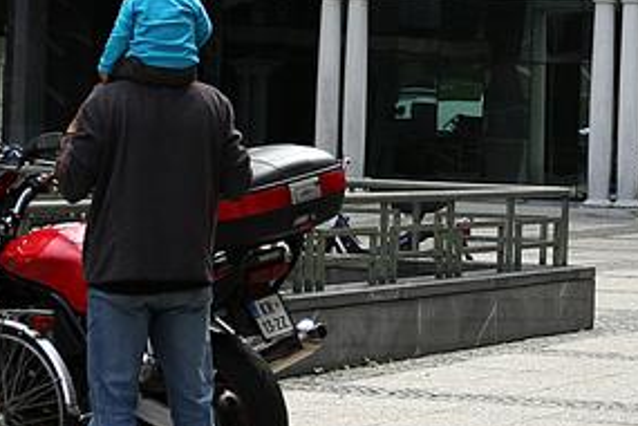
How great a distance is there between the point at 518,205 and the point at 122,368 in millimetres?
13540

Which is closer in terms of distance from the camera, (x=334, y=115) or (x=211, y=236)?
(x=211, y=236)

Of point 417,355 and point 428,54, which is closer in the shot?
point 417,355

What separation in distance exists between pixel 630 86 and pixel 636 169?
1.37 metres

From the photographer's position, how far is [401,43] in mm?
60125

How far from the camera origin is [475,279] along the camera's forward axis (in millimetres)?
23406

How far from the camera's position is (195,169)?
38.8 feet

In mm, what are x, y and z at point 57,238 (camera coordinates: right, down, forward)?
(-1024, 100, 13804)

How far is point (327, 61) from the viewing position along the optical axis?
193ft

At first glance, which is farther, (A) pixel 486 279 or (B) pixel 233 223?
(A) pixel 486 279

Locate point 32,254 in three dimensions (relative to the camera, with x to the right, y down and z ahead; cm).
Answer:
(-111, 16, 1370)

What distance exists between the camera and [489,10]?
59.8m

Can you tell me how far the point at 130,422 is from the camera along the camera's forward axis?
11.7 m

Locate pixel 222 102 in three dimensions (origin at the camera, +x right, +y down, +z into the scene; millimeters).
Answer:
(-330, -380, 12091)

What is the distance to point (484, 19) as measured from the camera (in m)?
59.9

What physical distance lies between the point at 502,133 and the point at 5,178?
4704cm

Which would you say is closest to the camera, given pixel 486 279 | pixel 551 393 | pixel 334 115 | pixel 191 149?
pixel 191 149

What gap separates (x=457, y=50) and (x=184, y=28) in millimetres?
48308

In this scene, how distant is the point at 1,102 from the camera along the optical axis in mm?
71839

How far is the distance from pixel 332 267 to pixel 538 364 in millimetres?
1412

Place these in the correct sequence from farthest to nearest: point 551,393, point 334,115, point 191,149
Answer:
point 334,115 > point 551,393 > point 191,149

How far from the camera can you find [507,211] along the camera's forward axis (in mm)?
24759

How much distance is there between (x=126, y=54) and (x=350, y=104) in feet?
152
